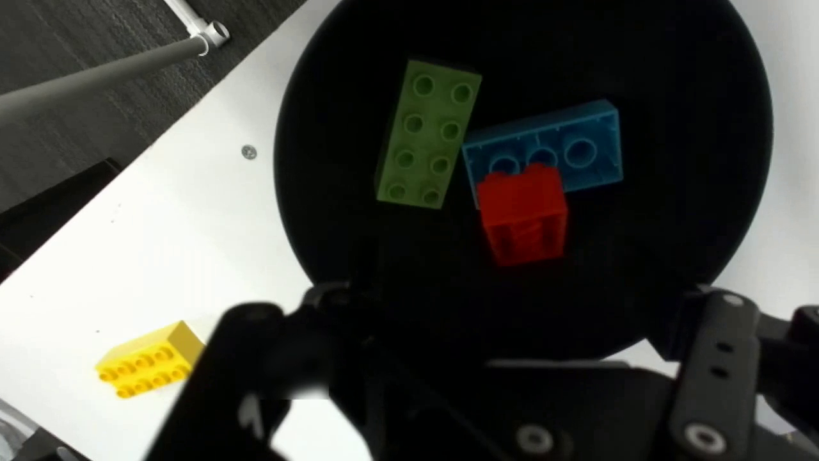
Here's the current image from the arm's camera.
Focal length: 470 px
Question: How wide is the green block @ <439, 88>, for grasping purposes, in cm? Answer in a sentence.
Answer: To fit around the green block @ <439, 88>, the fingers should spread 2.9 centimetres.

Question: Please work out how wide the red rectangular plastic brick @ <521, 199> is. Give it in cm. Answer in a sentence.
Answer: Width-wise, the red rectangular plastic brick @ <521, 199> comes in at 3.2 centimetres.

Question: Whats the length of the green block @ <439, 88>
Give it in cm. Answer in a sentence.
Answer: In real life, the green block @ <439, 88> is about 5.8 centimetres long.

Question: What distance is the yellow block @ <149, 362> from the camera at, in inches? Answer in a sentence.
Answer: The distance between the lens and the yellow block @ <149, 362> is 11.5 inches.

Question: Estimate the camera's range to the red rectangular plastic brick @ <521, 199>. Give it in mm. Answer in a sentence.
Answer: The camera is separated from the red rectangular plastic brick @ <521, 199> by 184 millimetres.

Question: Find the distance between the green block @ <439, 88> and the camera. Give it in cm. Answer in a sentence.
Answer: From where the picture was taken, the green block @ <439, 88> is about 18.1 centimetres away.

